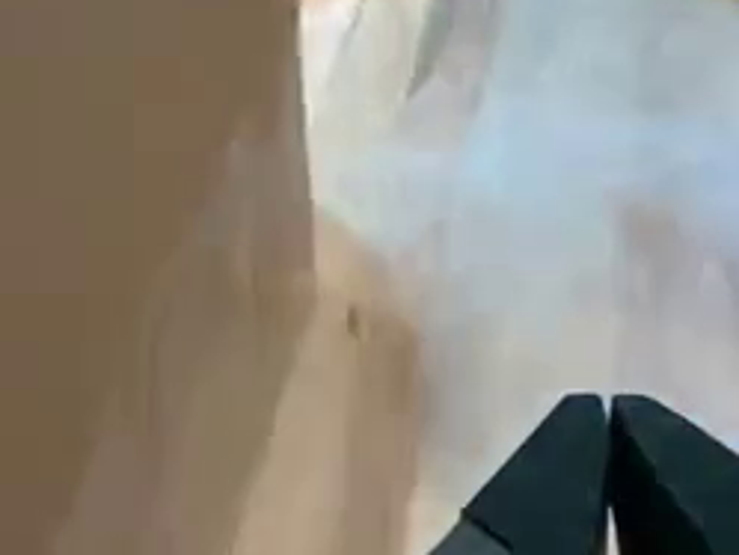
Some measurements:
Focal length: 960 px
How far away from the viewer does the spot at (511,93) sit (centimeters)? 57.9 centimeters.
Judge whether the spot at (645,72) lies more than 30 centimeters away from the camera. Yes.
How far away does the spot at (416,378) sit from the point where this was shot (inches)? 17.8 inches.
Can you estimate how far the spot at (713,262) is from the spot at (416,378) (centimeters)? 17.4 centimeters.
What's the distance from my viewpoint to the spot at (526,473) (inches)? 3.2 inches.
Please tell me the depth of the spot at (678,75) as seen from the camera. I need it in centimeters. 58.9 centimeters.
